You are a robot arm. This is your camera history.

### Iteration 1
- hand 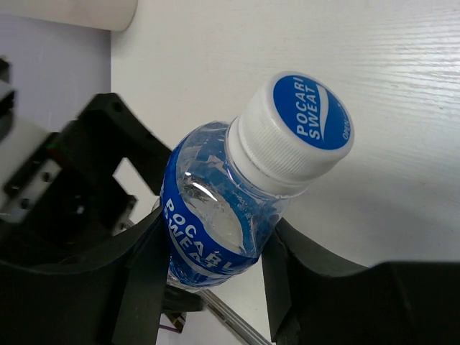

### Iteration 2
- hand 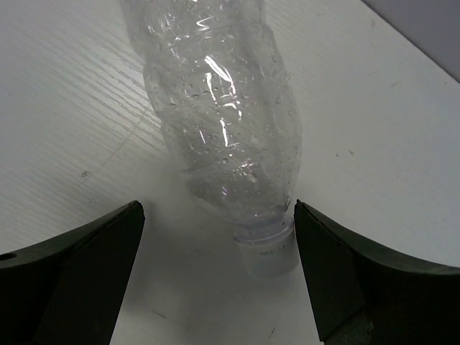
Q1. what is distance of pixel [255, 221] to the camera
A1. 142 millimetres or so.

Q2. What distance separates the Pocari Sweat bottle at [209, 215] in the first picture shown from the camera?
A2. About 99 millimetres from the camera.

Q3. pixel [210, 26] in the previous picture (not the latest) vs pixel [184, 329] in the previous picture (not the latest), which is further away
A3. pixel [184, 329] in the previous picture (not the latest)

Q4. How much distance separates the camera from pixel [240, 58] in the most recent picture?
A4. Looks like 146 millimetres.

